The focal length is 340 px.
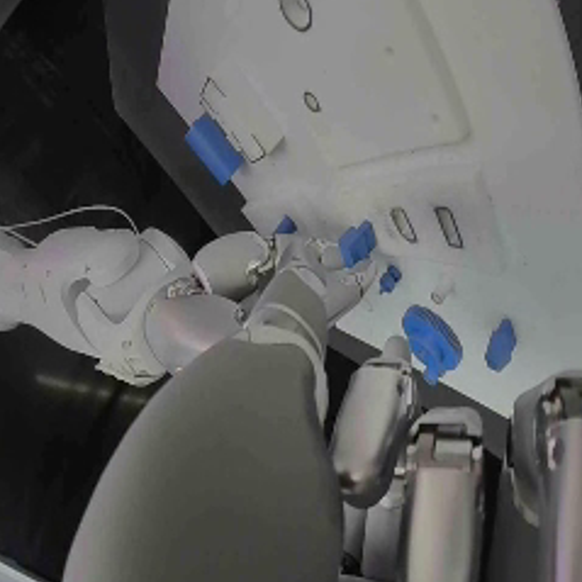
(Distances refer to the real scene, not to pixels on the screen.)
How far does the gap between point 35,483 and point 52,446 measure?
17.0 cm

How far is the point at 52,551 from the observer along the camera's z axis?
40.85 inches

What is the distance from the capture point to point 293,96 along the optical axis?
7.75 inches

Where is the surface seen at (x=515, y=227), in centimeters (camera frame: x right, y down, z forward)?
(10.7, -3.0, 13.9)

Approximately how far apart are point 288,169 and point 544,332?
0.220 m

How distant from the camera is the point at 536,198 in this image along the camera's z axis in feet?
0.392

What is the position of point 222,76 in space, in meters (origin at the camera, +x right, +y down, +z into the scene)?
(-0.049, -0.126, 0.225)

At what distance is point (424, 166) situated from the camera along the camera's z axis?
0.164m

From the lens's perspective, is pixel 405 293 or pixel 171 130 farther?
pixel 171 130

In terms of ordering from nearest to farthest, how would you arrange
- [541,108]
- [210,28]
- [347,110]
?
[541,108] < [347,110] < [210,28]

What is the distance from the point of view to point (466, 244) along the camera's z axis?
164 mm

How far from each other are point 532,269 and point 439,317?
0.353ft

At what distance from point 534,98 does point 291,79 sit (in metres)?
0.133

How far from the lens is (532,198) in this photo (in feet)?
0.400

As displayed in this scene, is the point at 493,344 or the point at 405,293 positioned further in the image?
the point at 405,293

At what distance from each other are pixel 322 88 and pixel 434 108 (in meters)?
0.067

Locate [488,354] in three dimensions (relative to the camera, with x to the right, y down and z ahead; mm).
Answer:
(121, 27, 179)

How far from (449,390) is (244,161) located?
11.73 inches

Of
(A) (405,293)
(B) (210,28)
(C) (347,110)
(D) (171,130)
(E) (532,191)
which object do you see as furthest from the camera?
(D) (171,130)

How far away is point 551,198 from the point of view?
0.113 meters

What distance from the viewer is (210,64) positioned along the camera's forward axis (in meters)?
0.250

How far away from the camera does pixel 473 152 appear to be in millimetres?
134

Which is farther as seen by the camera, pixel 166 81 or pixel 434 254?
pixel 166 81
